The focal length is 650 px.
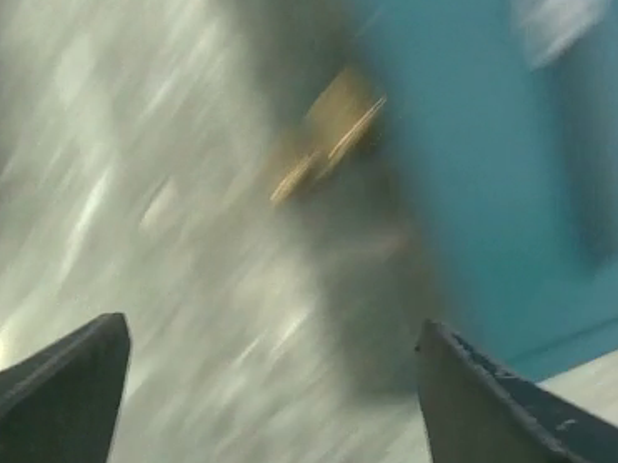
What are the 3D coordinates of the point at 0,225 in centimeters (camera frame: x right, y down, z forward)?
(-19.1, -0.4, 40.0)

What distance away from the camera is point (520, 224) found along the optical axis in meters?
0.351

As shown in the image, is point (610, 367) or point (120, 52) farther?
point (610, 367)

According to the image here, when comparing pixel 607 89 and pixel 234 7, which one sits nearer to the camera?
pixel 607 89

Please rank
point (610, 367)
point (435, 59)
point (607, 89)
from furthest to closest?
point (610, 367), point (607, 89), point (435, 59)

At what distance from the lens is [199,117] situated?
46.9 centimetres

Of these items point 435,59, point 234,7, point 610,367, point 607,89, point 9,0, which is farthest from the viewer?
point 610,367

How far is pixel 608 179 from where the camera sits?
385 millimetres

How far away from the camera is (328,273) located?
473 millimetres

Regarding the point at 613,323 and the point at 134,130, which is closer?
the point at 613,323

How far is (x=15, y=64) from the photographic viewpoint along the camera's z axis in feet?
1.405

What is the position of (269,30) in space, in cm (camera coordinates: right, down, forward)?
(-3.1, -15.4, 50.5)

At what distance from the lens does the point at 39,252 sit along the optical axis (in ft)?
1.327

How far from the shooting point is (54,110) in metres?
0.430

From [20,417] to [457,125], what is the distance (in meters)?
0.298

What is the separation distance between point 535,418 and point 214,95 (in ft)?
1.377

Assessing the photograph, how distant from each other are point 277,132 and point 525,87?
184mm

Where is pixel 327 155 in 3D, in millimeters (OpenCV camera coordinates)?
(10, -43, 372)

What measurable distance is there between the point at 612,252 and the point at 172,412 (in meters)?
0.282

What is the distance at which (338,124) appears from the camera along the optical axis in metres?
0.358

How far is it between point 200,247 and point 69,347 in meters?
0.329

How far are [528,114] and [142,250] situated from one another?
0.833ft

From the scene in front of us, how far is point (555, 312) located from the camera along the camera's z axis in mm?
345
